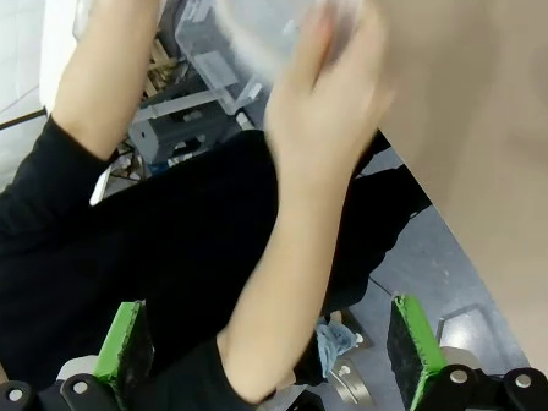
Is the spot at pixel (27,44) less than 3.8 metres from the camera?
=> Yep
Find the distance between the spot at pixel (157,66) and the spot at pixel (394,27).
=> 1.94 metres
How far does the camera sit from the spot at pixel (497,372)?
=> 1.68 metres
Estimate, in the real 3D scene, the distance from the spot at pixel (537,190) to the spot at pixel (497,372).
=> 1.59 metres
